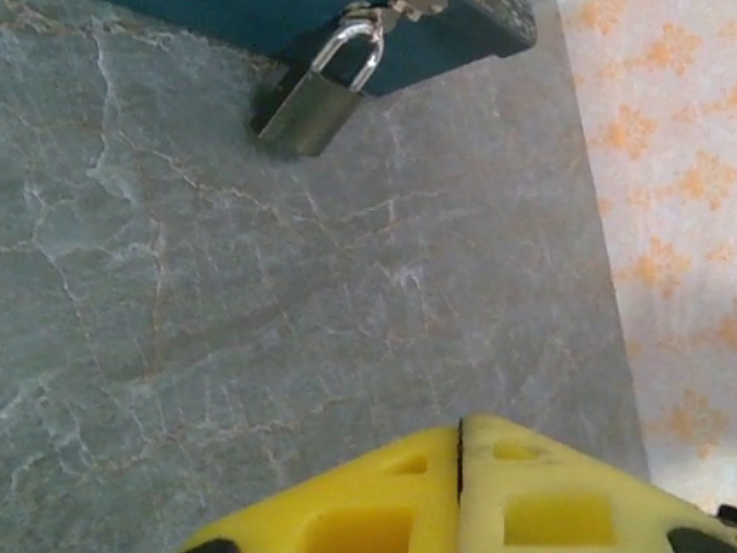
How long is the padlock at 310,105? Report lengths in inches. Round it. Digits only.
2
